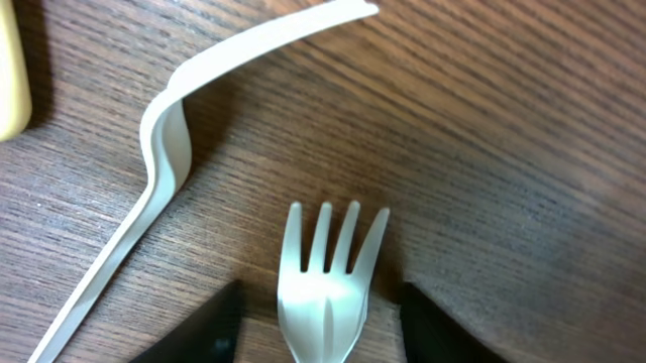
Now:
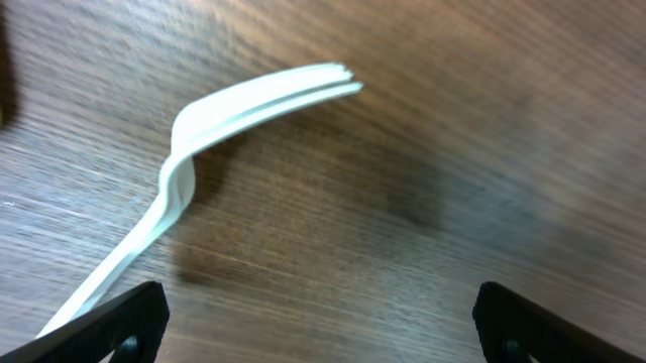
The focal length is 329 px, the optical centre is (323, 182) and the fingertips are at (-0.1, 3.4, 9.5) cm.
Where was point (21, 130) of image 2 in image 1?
[56, 127]
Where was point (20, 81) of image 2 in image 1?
[58, 75]
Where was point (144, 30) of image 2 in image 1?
[188, 19]
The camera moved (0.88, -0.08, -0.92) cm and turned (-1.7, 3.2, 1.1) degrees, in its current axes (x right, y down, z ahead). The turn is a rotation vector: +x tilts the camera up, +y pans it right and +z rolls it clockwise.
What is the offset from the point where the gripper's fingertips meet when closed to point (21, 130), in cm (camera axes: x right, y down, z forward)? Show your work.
Same point in image 1: (56, 127)
Lens distortion: small
Corrected for the turn = (56, 127) rotated by (1.7, -3.2, -1.1) degrees = (21, 120)
Disparity in y = 120 − 130 = -10 px
Pixels from centre = 120 − 182 = -62 px
Depth = (focal length × move down − pixels from centre × move ahead) ÷ disparity = (329 × (-0.08) − (-62) × (-0.92)) ÷ (-10) = (-26.32 − 57.04) ÷ (-10) = -83.36 ÷ (-10) = 8.3 cm
Right of the camera ≈ -7.8 cm
Down from the camera ≈ -1.3 cm
From the fingertips = (right, down, depth) − fingertips = (-7.8, -1.3, 8.3) − (-0.1, 3.4, 9.5) = (-7.7, -4.7, -1.2) cm
Is that point where the fingertips would close? no
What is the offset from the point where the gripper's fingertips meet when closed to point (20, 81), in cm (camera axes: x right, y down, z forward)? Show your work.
Same point in image 1: (58, 75)
Lens distortion: small
Corrected for the turn = (58, 75) rotated by (1.7, -3.2, -1.1) degrees = (21, 64)
Disparity in y = 64 − 81 = -17 px
Pixels from centre = 64 − 182 = -118 px
Depth = (focal length × move down − pixels from centre × move ahead) ÷ disparity = (329 × (-0.08) − (-118) × (-0.92)) ÷ (-17) = (-26.32 − 108.56) ÷ (-17) = -134.88 ÷ (-17) = 7.9 cm
Right of the camera = (x − centre x) × depth ÷ focal length = (20 − 323) × 7.9 ÷ 329 = -7.3 cm
Down from the camera = (y − centre y) × depth ÷ focal length = (81 − 182) × 7.9 ÷ 329 = -2.4 cm
From the fingertips = (right, down, depth) − fingertips = (-7.3, -2.4, 7.9) − (-0.1, 3.4, 9.5) = (-7.2, -5.8, -1.6) cm
Is that point where the fingertips would close? no
